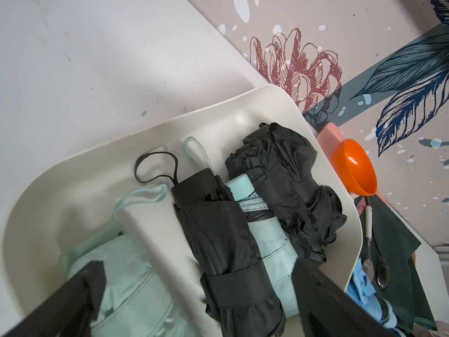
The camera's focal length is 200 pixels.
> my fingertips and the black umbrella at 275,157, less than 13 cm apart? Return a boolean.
False
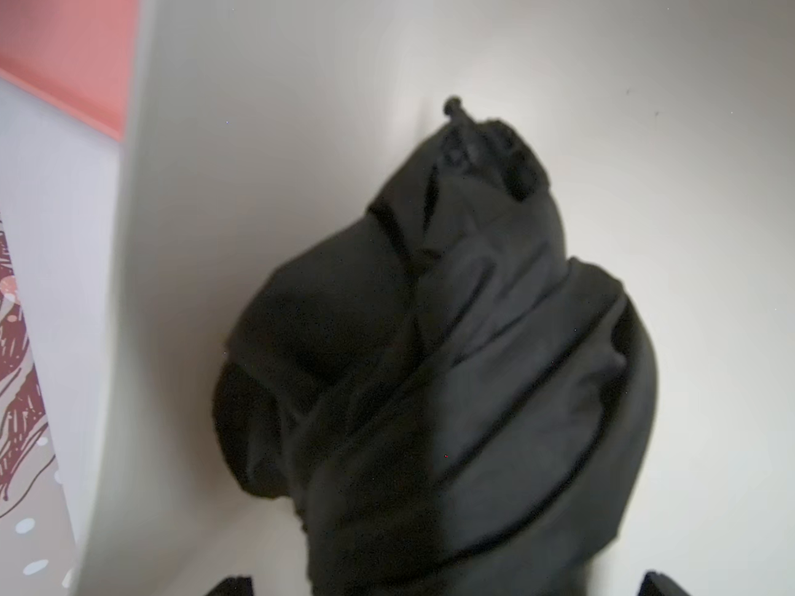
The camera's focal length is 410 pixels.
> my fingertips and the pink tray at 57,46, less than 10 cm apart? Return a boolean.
False
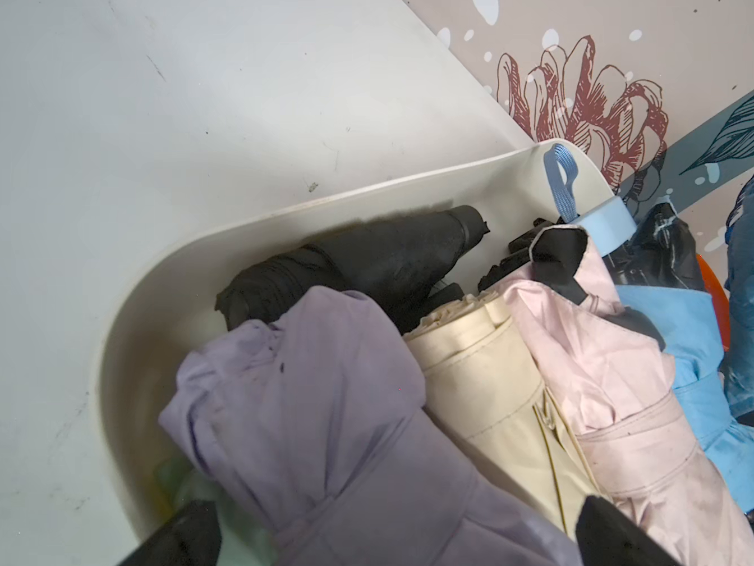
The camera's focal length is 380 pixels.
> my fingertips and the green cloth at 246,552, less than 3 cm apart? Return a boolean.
False
